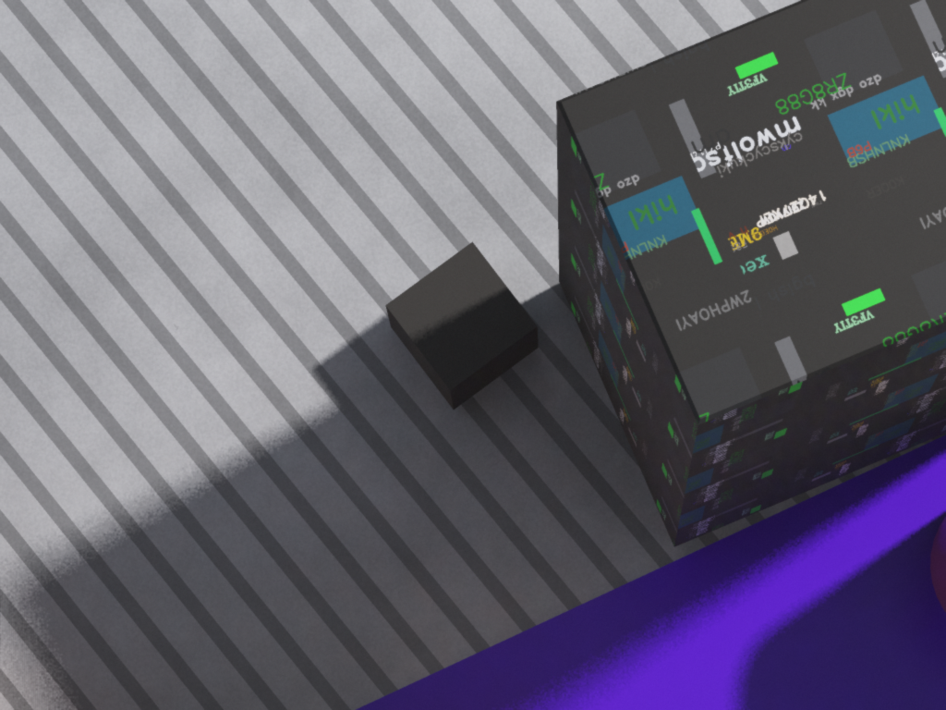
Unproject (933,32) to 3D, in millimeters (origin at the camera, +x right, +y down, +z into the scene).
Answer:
(93, -65, 733)

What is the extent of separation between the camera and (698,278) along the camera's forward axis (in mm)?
724

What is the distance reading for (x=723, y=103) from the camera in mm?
731

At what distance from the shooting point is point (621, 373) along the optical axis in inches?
32.94

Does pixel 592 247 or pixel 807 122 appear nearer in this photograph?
pixel 807 122

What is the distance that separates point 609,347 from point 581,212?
7.1 cm

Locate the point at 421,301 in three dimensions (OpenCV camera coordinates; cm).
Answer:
(-1.2, -1.3, 87.4)

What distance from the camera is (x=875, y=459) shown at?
884mm

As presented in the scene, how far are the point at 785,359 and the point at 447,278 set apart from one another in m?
0.170

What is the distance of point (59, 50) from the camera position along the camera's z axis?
0.916m

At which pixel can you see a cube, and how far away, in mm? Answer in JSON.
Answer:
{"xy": [463, 325], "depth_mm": 873}

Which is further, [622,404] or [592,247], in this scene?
[622,404]

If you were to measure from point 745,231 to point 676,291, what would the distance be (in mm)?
19

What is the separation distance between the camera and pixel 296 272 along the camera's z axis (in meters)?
0.903

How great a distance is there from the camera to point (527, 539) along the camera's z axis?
889mm

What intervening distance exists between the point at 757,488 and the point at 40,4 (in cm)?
22.6

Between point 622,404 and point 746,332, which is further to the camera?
point 622,404

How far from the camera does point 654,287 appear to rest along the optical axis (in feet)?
2.375
